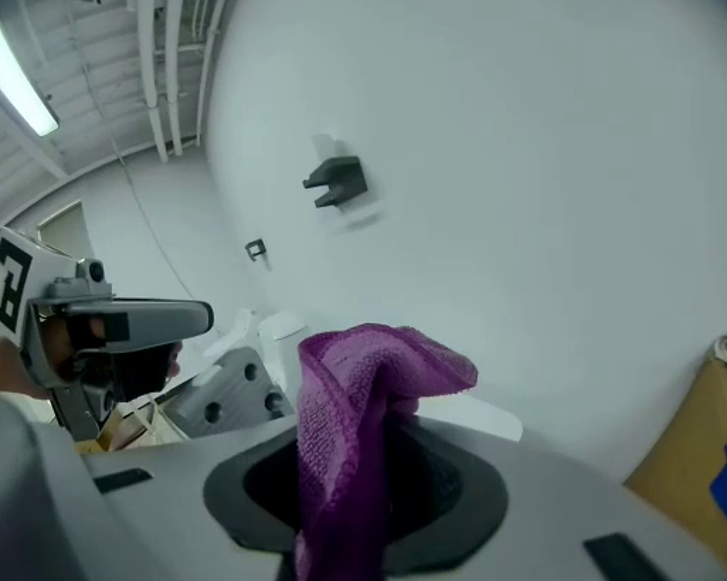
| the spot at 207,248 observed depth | 2.1m |
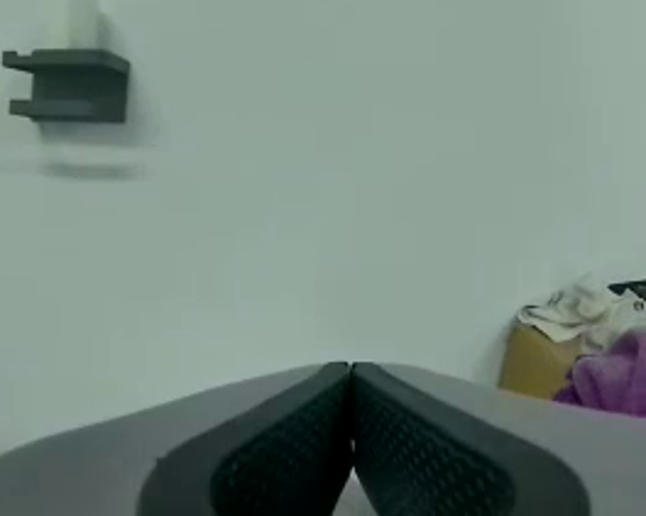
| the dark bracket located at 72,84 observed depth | 0.5m |
